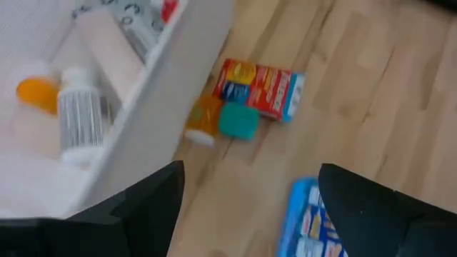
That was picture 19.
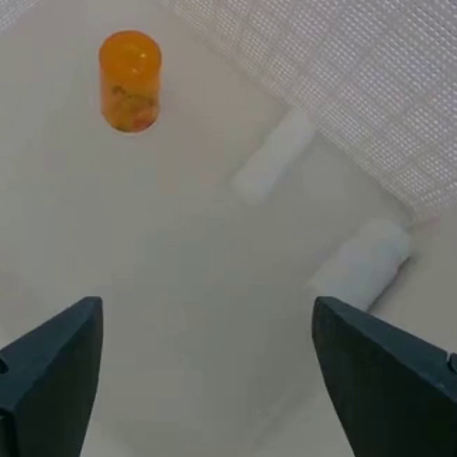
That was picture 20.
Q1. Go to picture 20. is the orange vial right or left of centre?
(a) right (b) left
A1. (b)

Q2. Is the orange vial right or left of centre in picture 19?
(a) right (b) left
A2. (b)

